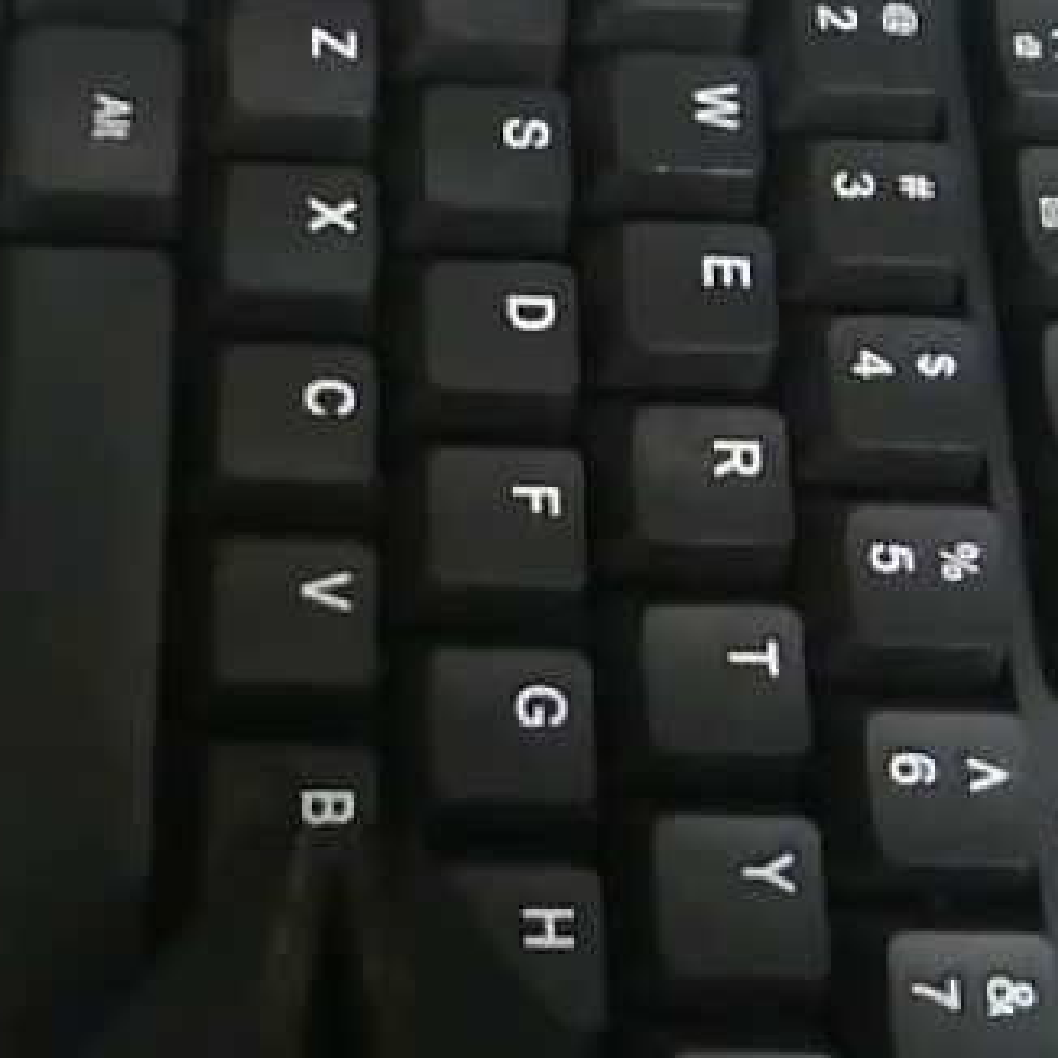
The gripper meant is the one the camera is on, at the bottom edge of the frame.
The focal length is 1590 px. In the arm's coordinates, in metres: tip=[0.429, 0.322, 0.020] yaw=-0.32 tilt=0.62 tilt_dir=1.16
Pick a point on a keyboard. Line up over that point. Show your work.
Keyboard: at (576, 374)
Where the gripper would land: (318, 1023)
Offset right in the image: about 0.024 m
Offset up in the image: about 0.058 m
Image right, in the arm's axes = (cos(yaw), sin(yaw)) = (cos(-0.32), sin(-0.32)) = (0.949, -0.315)
Image up, in the arm's axes = (-sin(yaw), cos(yaw)) = (0.315, 0.949)
Move = offset right * image right + offset up * image up = 0.024 * (0.949, -0.315) + 0.058 * (0.315, 0.949) = (0.041, 0.047) m
New position = tip + move = (0.429, 0.322) + (0.041, 0.047) = (0.470, 0.369) m
Distance to move = sqrt(0.041^2 + 0.047^2) = 0.062 m
Already lined up (within 0.02 m)? 0.062 >= 0.02, so no
